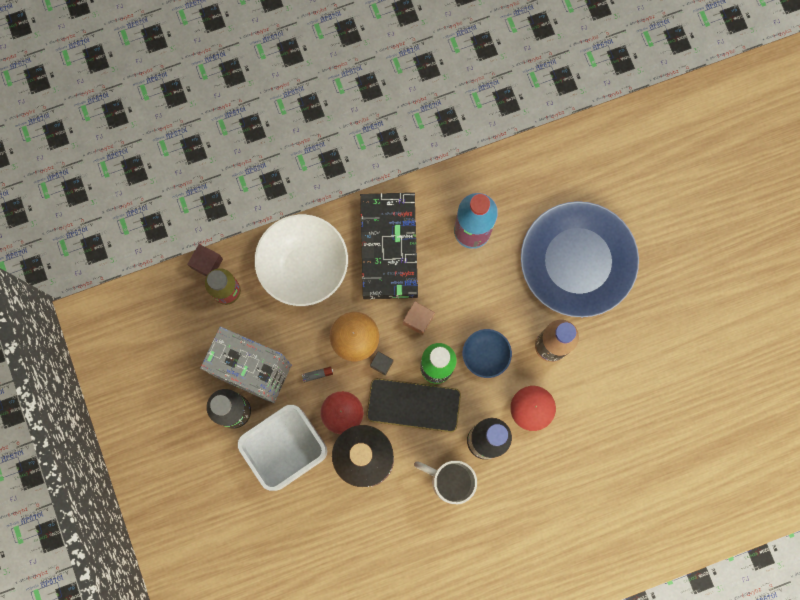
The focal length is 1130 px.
Would you mind estimating how wide the box at [246, 364] is?
1: 0.28 m
2: 0.07 m
3: 0.54 m
4: 0.14 m
Answer: 2
Please estimate how far the mug at [452, 481] lies from the block at [418, 318].
1: 0.47 m
2: 0.27 m
Answer: 2
